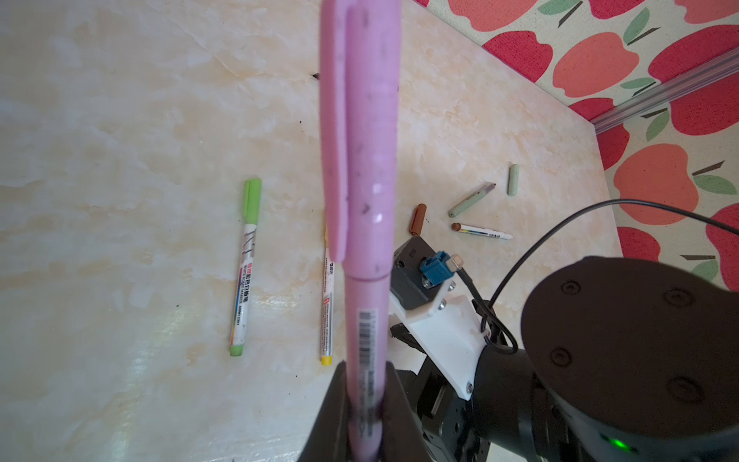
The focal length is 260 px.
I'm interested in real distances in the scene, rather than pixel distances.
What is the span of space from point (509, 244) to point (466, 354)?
29.0cm

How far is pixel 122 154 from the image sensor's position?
20.3 cm

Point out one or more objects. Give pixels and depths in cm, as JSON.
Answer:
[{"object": "pink pen", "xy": [366, 312], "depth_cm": 6.5}, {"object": "loose brown cap", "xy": [418, 218], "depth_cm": 32.1}, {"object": "sage pen", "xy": [472, 199], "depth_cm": 37.8}, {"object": "lime pen", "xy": [244, 268], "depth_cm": 21.9}]

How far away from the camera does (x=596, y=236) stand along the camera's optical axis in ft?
1.840

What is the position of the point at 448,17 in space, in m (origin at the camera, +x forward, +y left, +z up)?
(0.496, -0.163, 0.374)

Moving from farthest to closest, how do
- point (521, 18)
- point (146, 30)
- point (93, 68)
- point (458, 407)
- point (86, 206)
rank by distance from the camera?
point (521, 18)
point (146, 30)
point (93, 68)
point (86, 206)
point (458, 407)

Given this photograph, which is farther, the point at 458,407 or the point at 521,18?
the point at 521,18

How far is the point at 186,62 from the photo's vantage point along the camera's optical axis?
0.241 meters

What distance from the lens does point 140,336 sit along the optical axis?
0.185m

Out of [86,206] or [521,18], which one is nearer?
[86,206]

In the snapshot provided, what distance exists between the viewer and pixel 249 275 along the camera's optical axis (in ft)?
0.717

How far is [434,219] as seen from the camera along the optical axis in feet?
1.134

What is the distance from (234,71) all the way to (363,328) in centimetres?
29.0

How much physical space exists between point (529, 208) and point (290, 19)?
0.458m

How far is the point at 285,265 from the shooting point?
9.55 inches

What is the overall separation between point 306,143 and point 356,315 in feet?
0.809

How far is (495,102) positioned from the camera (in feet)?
1.589

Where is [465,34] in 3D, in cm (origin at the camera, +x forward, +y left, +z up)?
(52.6, -20.7, 36.4)
